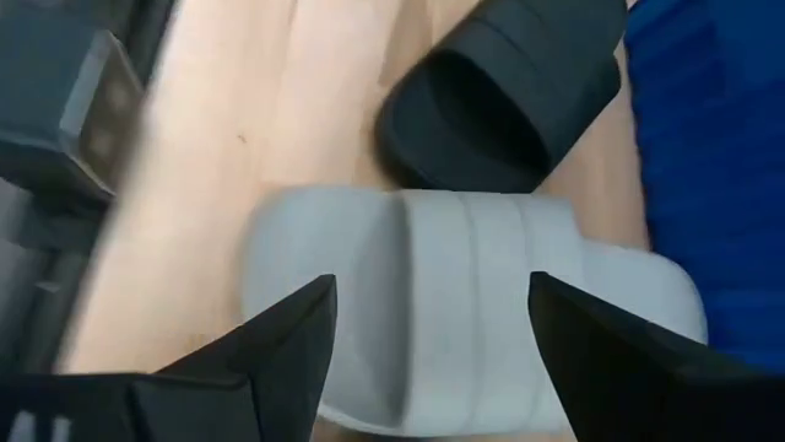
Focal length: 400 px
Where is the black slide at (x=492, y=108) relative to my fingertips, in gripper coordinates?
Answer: Right: 3.7 centimetres, up: 3.8 centimetres, forward: 11.7 centimetres.
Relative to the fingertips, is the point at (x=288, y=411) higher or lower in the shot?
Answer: Lower.
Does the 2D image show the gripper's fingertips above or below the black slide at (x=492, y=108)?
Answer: Below.
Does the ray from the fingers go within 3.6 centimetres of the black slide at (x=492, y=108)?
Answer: No.
